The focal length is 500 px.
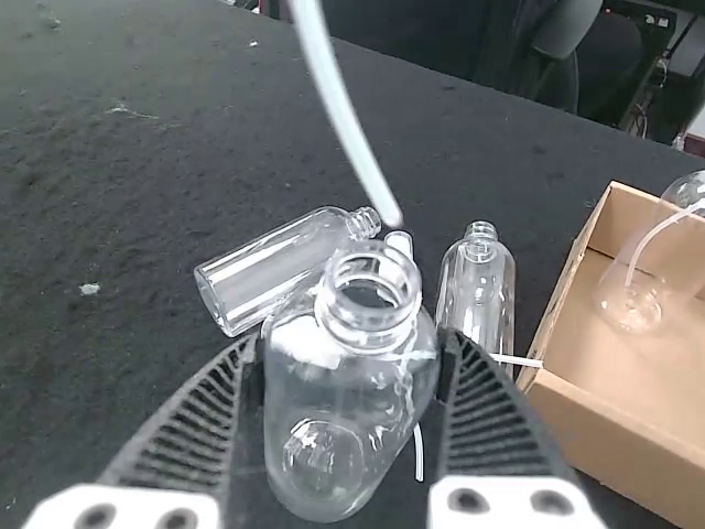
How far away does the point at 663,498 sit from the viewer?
0.215 metres

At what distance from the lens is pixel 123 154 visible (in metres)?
0.365

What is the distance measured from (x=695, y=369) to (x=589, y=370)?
0.058m

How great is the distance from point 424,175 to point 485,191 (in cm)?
4.5

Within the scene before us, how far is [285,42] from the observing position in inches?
18.86

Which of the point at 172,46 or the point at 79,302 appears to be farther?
the point at 172,46

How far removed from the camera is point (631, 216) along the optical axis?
29.8 cm

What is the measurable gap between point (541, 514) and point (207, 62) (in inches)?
18.05

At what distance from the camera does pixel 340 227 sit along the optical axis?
0.312m

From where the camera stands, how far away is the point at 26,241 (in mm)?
306

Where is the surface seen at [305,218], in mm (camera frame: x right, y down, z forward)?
(-26, -25, 316)

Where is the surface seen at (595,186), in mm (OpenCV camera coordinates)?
(184, -53, 370)

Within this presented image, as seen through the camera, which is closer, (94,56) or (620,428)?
(620,428)

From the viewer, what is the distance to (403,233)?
0.326 metres

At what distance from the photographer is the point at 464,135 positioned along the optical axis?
0.405 m

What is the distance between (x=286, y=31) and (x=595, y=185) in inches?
12.57

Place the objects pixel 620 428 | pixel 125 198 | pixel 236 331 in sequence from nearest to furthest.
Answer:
1. pixel 620 428
2. pixel 236 331
3. pixel 125 198

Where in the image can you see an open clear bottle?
(349, 424)
